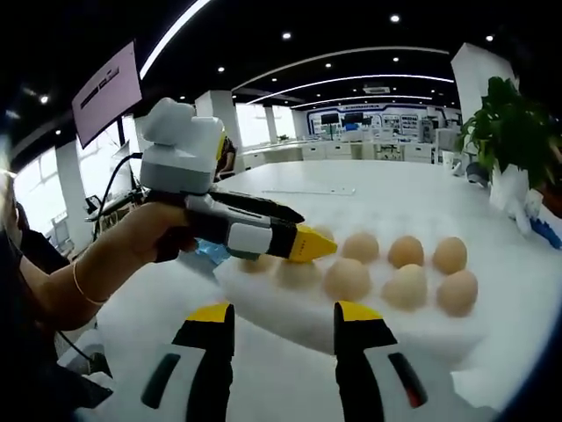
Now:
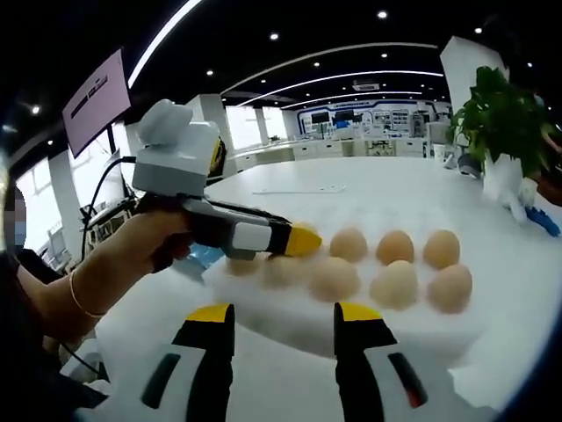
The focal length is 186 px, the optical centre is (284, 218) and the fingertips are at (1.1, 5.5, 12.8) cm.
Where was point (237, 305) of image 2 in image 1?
[244, 303]
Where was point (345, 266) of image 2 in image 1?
[358, 268]
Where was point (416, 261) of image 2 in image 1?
[426, 266]
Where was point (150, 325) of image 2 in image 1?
[155, 316]
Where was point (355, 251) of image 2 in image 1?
[367, 253]
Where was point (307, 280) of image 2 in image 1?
[320, 279]
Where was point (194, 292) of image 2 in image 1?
[203, 286]
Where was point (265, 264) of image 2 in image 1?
[278, 262]
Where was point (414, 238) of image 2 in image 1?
[424, 244]
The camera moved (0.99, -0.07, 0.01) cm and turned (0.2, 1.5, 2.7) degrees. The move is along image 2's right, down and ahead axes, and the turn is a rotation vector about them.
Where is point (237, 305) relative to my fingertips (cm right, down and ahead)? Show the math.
Same point in image 1: (244, 303)
Lens distortion: small
Without the rotation = (244, 303) rotated by (-0.2, -1.5, -2.7) degrees = (243, 306)
Parallax in x = 243 - 237 = 6 px, too small to triangulate
Depth by eye ≈ 17.2 cm
Right of the camera ≈ -4.8 cm
Down from the camera ≈ 9.0 cm
From the fingertips = (right, down, depth) - fingertips = (-4.8, 9.0, 17.2) - (1.1, 5.5, 12.8) = (-5.9, 3.5, 4.4) cm
Between the fingers? no
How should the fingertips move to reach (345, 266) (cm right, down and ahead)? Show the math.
Same point in image 1: (358, 268)
Lens distortion: too large to triangulate
Depth by eye ≈ 14.6 cm
Right of the camera ≈ 5.2 cm
Down from the camera ≈ 4.1 cm
From the fingertips = (right, down, depth) - fingertips = (5.2, 4.1, 14.6) - (1.1, 5.5, 12.8) = (4.1, -1.4, 1.8) cm
Between the fingers? no
